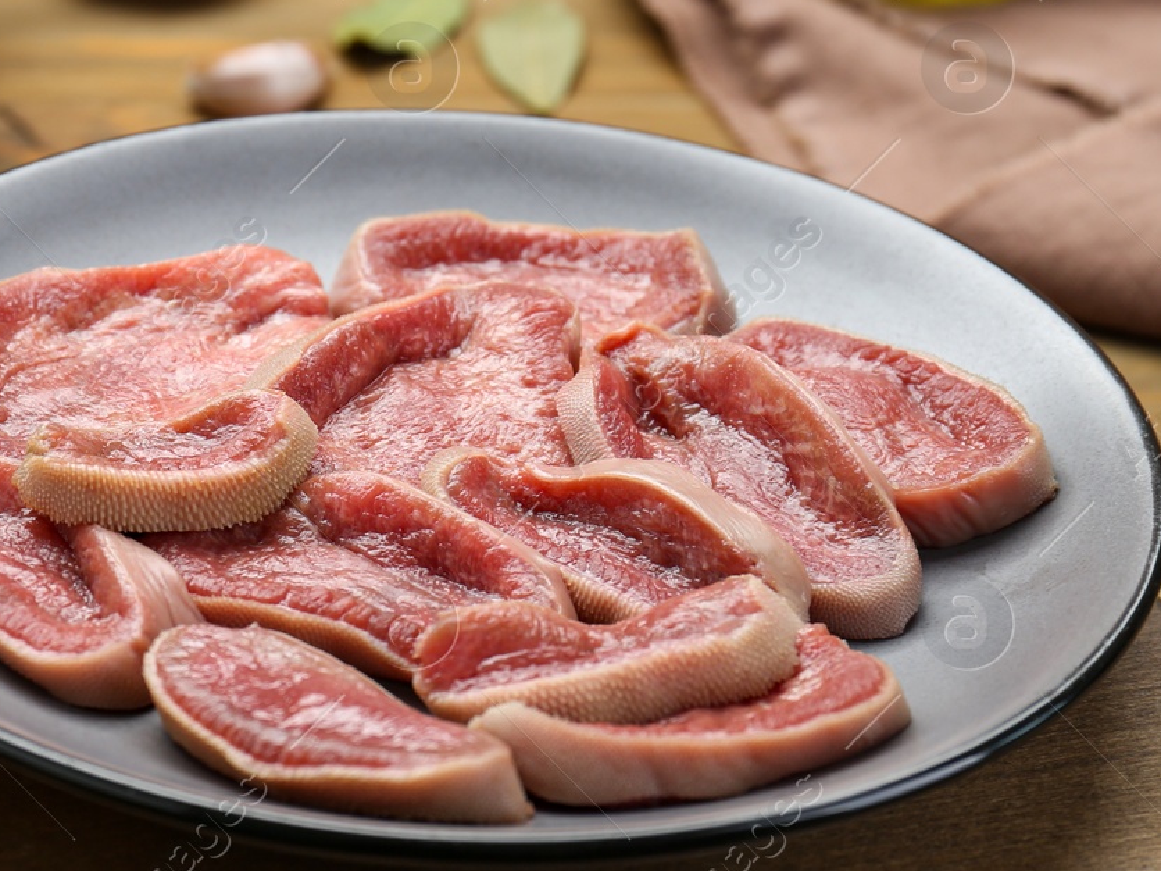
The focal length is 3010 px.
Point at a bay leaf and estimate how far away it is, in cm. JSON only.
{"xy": [408, 17], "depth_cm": 82.1}
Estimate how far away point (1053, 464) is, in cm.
53.9
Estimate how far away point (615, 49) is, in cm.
82.3
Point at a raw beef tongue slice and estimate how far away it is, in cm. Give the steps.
Position in the image: (711, 738)
Edge pixels: (520, 768), (901, 698)
Size in the image = sqrt((901 - 520)**2 + (768 - 698)**2) = 387 px
Actual size ~ 6.0 cm
Depth = focal length * actual size / size in the image = 3010 * 6.0 / 387 = 46.7 cm
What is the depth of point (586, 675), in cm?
47.2
